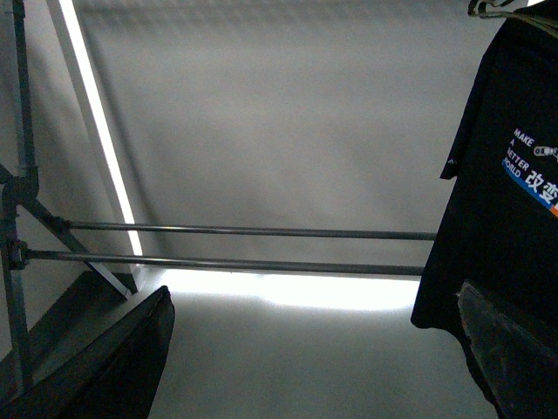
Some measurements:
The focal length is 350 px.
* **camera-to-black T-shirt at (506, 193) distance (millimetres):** 680
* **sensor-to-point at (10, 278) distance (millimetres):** 1051
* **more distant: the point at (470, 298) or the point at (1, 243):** point at (1, 243)
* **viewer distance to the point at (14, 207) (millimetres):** 1020
